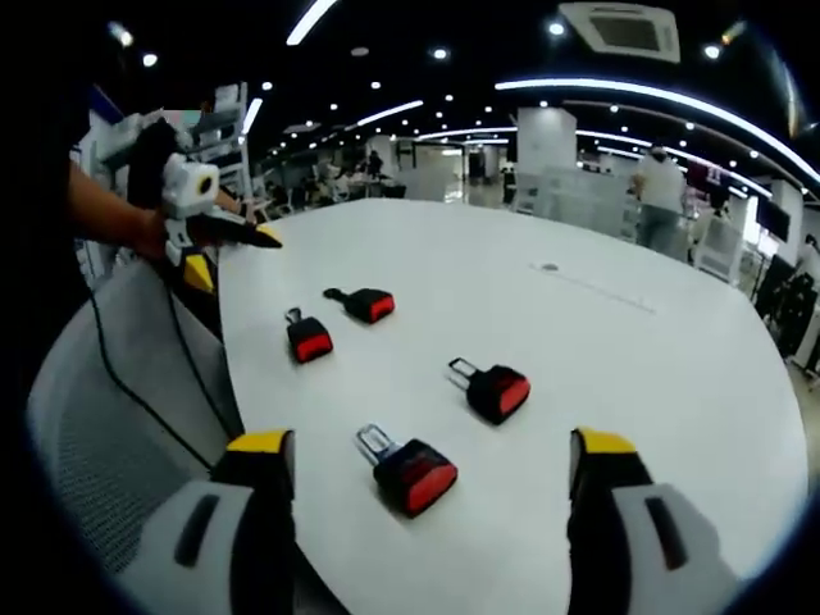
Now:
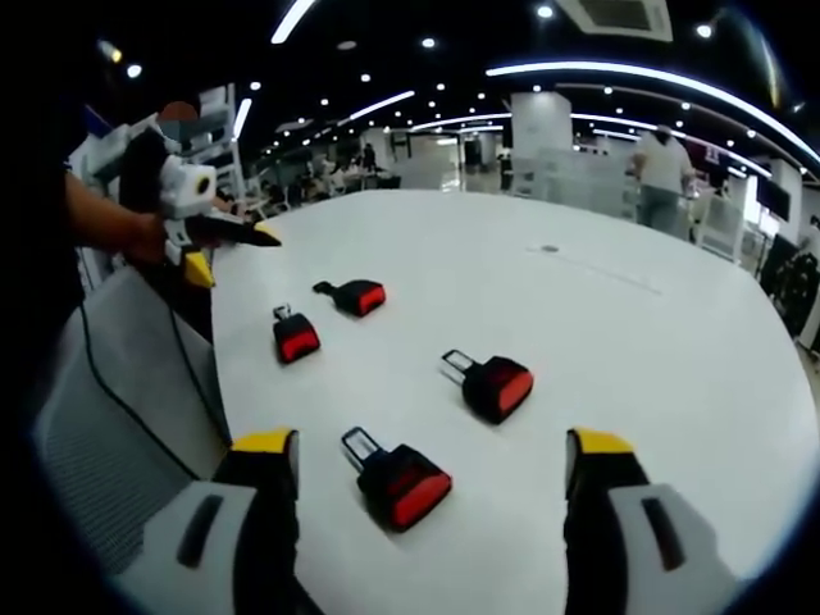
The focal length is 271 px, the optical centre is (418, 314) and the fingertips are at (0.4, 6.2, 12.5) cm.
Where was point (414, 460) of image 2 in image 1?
[425, 453]
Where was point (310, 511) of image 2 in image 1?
[325, 502]
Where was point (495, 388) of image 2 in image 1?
[496, 394]
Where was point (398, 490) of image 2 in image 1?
[410, 479]
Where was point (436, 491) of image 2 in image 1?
[444, 480]
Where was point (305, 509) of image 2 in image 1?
[315, 502]
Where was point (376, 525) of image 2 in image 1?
[388, 512]
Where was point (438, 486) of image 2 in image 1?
[446, 475]
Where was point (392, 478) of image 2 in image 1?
[405, 468]
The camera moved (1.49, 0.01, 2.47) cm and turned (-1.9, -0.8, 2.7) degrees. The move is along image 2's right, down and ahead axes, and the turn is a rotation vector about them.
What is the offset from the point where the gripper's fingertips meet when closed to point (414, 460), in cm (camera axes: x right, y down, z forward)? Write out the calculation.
Match in image 1: (425, 453)
Lens distortion: too large to triangulate
Depth by eye ≈ 15.6 cm
Right of the camera ≈ -0.3 cm
Down from the camera ≈ 9.4 cm
From the fingertips = (right, down, depth) − fingertips = (-0.3, 9.4, 15.6) − (0.4, 6.2, 12.5) = (-0.7, 3.2, 3.1) cm
Between the fingers? no
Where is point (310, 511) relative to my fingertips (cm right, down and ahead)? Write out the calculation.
Match in image 1: (325, 502)
Lens distortion: too large to triangulate
Depth by eye ≈ 14.4 cm
Right of the camera ≈ -7.7 cm
Down from the camera ≈ 14.1 cm
From the fingertips = (right, down, depth) − fingertips = (-7.7, 14.1, 14.4) − (0.4, 6.2, 12.5) = (-8.1, 7.9, 1.9) cm
Between the fingers? no
